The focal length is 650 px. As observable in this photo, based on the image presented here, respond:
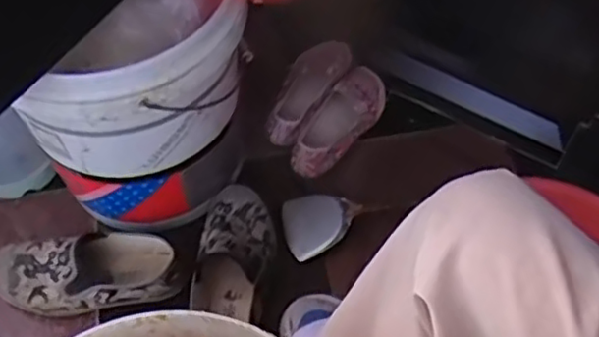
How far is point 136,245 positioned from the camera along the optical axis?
0.89m

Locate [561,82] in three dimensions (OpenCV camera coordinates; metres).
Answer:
(0.420, -0.139, 1.037)

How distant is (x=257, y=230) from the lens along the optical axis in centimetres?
87.7

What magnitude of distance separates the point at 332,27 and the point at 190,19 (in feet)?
1.25

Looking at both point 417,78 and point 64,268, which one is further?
point 417,78

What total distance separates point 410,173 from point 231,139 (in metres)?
0.32

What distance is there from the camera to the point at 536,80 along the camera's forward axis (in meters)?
1.06

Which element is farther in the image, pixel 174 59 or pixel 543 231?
pixel 174 59

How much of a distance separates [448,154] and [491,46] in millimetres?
184

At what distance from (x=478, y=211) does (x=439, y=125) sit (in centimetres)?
62.0

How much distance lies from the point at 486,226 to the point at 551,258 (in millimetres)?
46

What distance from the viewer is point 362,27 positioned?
1.03 m

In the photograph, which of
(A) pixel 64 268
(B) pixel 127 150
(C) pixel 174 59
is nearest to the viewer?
(C) pixel 174 59

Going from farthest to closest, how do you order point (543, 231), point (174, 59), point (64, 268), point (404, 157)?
point (404, 157), point (64, 268), point (174, 59), point (543, 231)

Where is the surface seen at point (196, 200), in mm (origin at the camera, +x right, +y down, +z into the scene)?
(-138, 44, 875)

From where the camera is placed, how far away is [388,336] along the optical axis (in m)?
0.55

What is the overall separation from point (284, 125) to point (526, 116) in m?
0.36

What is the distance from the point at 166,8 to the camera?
0.70m

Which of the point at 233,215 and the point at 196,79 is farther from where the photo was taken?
the point at 233,215

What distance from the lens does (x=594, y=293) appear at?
0.39 metres

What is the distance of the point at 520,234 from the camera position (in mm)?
413

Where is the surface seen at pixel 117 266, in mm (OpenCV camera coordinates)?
(-242, 131, 867)

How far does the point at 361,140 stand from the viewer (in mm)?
1069
